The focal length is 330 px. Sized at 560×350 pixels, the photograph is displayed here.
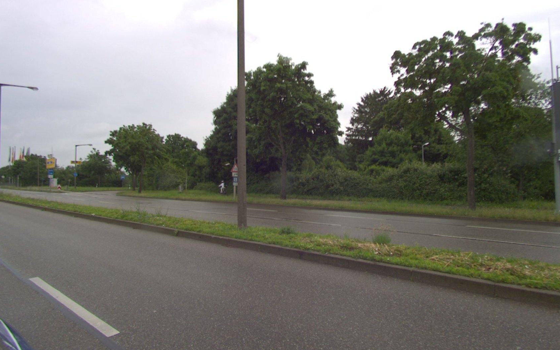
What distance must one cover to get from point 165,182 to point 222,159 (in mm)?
17910

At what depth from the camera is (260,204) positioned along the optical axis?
77.0ft

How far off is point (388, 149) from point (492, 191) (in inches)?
721

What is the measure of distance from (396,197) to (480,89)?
410 inches

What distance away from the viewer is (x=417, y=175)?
24.0 metres

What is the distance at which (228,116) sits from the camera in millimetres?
35593

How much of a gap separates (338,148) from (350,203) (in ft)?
14.0

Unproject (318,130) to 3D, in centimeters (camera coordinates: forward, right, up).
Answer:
(2341, 274, 306)

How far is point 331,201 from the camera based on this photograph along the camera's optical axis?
22.8 metres

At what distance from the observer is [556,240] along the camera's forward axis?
8.58 metres

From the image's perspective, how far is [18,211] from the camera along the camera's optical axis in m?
16.6

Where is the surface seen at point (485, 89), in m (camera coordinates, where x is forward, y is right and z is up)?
(14.05, 8.64, 3.49)

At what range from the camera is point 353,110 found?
55.5 meters

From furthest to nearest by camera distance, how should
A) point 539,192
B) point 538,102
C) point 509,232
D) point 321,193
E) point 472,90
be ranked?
point 539,192, point 321,193, point 538,102, point 472,90, point 509,232

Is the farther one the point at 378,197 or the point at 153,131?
the point at 153,131

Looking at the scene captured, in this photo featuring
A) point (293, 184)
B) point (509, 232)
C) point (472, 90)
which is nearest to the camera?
point (509, 232)

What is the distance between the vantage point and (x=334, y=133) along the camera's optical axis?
74.9 feet

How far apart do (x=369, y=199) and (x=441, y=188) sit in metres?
4.98

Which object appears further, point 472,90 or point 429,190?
point 429,190

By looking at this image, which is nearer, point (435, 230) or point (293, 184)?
point (435, 230)

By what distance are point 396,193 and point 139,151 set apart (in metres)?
29.9

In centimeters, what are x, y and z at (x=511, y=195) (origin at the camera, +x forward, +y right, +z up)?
(2059, 1422, -125)

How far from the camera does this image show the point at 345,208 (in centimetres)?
1946
